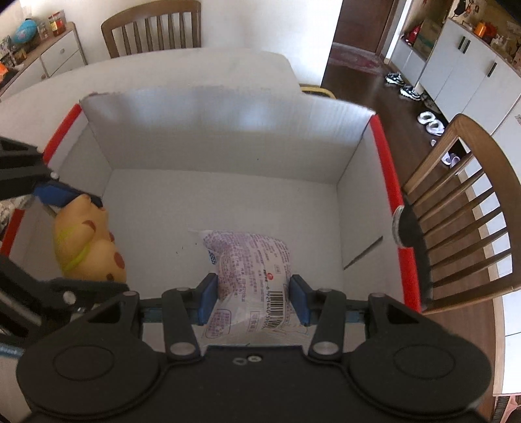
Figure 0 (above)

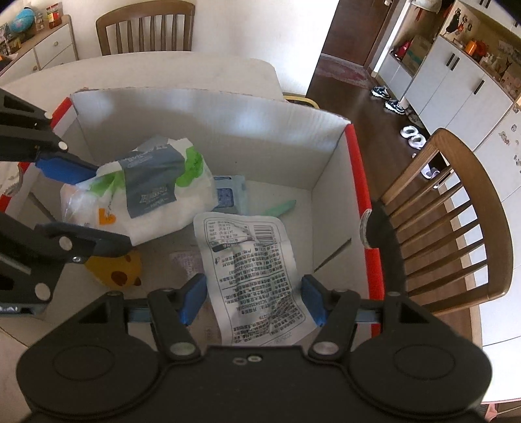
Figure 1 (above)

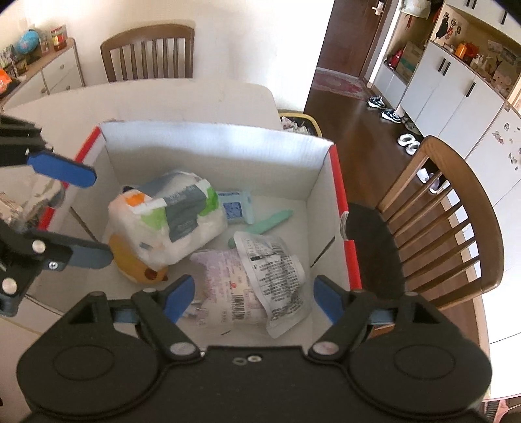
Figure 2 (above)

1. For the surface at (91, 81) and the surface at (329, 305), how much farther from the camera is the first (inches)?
Approximately 31.2 inches.
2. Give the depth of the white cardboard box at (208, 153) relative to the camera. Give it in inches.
The white cardboard box at (208, 153) sits about 10.0 inches away.
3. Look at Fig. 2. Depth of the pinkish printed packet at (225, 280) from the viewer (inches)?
Close to 8.2 inches.
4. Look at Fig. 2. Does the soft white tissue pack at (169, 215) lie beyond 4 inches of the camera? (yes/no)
Yes.
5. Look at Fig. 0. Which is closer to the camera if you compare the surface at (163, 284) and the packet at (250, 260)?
The packet at (250, 260), by the look of it.
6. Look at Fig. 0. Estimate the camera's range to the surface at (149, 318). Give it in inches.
It's 3.2 inches away.
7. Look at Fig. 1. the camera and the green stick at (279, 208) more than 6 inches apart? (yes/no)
Yes.
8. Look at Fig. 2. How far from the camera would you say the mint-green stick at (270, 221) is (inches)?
The mint-green stick at (270, 221) sits about 11.4 inches away.
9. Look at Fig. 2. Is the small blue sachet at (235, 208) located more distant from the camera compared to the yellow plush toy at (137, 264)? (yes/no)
Yes.
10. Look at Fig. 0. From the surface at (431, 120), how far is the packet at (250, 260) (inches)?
I'd say 79.4 inches.
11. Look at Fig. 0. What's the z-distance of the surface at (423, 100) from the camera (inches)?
60.8 inches, roughly.
